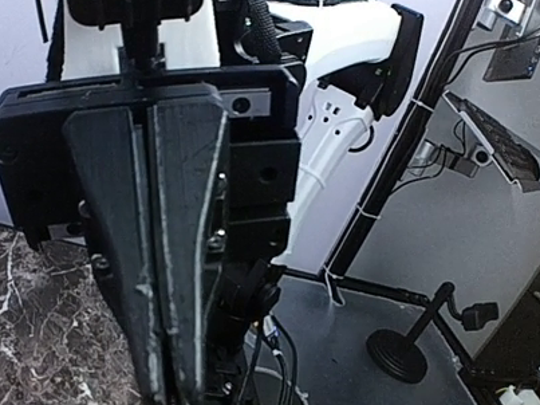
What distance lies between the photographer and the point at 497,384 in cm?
72.6

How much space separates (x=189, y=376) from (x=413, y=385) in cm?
65.4

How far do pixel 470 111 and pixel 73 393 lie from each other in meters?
0.651

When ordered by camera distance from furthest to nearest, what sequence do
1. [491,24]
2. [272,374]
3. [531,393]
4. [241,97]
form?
[531,393] → [491,24] → [272,374] → [241,97]

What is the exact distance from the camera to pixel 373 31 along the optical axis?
376 millimetres

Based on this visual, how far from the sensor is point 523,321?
11.034ft

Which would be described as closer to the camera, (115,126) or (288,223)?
(115,126)

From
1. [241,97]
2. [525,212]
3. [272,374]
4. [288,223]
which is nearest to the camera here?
[241,97]

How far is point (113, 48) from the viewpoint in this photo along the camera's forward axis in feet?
0.439

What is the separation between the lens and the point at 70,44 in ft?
0.421

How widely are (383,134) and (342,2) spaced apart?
377 mm

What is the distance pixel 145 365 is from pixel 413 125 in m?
0.693

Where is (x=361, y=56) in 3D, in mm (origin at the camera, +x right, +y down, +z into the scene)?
(80, -124, 379)

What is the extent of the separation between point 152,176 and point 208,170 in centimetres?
1.4

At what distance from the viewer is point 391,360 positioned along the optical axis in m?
0.662

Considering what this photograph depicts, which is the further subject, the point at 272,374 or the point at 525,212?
the point at 525,212

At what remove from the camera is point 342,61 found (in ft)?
1.153

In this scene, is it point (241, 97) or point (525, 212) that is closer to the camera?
point (241, 97)

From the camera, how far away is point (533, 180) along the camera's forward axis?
822 millimetres

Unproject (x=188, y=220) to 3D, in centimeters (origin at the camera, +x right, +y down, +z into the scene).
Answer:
(-1.9, 0.4, 10.3)

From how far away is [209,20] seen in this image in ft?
0.460

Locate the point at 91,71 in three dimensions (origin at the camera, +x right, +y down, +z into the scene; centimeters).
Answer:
(-5.7, -4.3, 13.7)

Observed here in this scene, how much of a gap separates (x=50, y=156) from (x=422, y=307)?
902 mm
